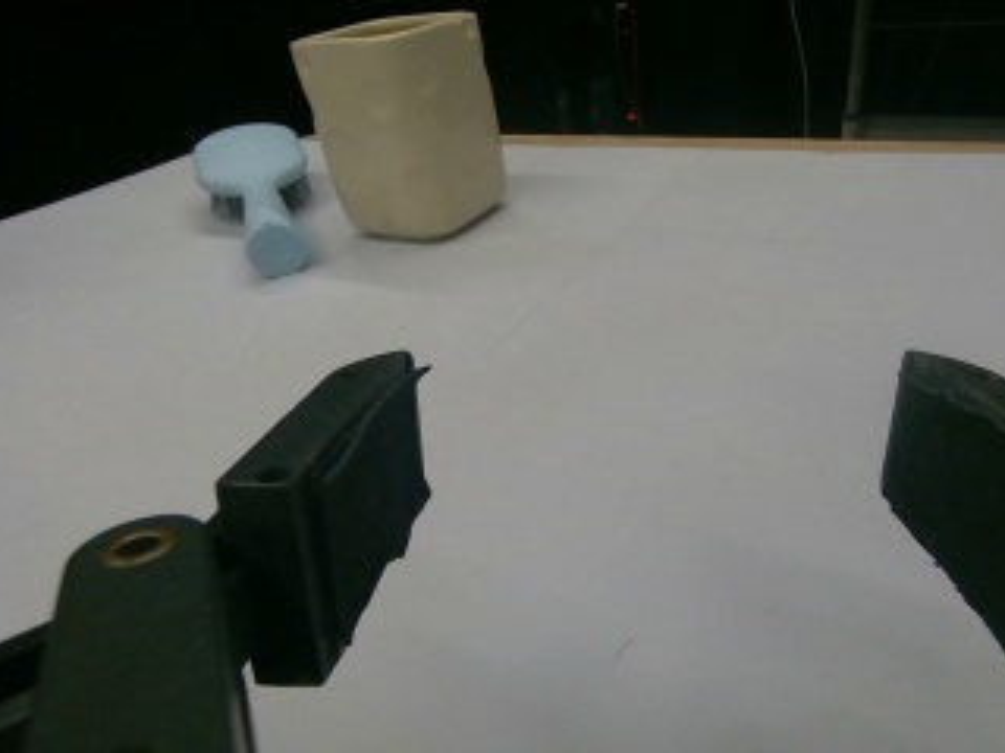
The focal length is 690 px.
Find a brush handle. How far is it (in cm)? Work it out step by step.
Position in the image: (277, 246)
Edge pixels: (246, 240), (294, 224)
Size in pixels = sqrt((294 - 246)^2 + (240 - 224)^2) = 51 px
Actual size ≈ 2.6 cm
Depth = focal length * actual size / size in pixels = 690 * 2.6 / 51 = 35.2 cm
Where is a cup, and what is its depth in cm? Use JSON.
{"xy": [394, 76], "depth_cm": 33.3}
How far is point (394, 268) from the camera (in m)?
0.363
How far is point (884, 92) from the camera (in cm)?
157.1
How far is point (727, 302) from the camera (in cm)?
29.0
